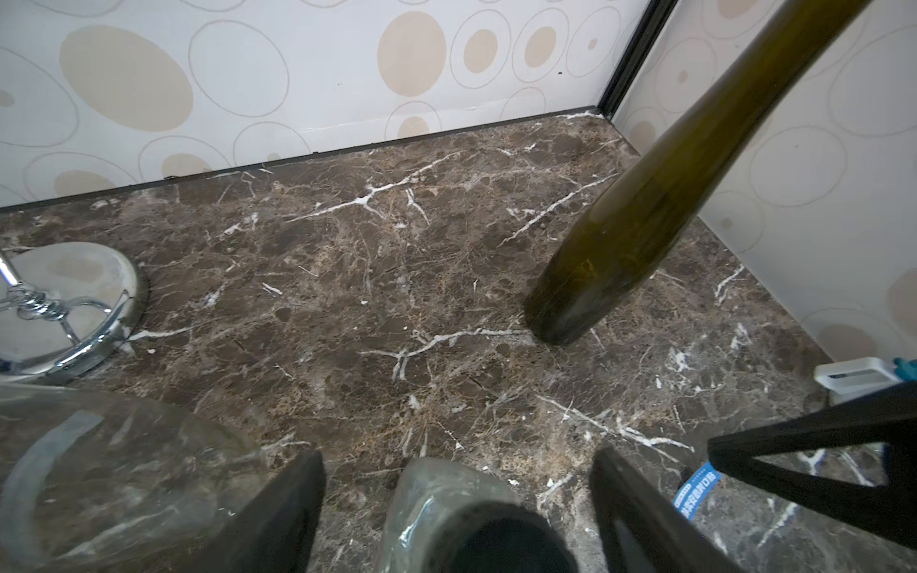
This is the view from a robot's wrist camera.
Which do the jaws come closer to, the corked dark green bottle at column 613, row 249 or the blue label?
Answer: The corked dark green bottle.
